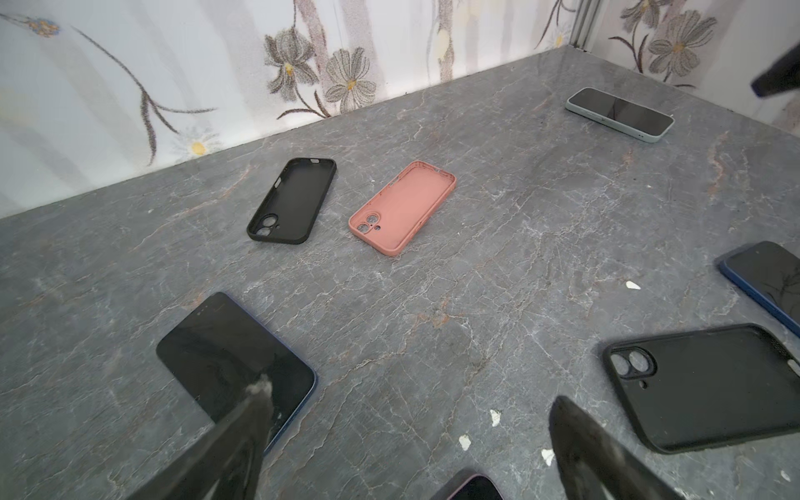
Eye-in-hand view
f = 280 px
1. Suppose the dark phone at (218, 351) gets flicked horizontally so it crosses the whole picture before leaving. Does it go left or right?
A: right B: left
A
2. Would pushing the dark phone toward the gripper mean moving it rightward in the camera's view?
A: yes B: no
A
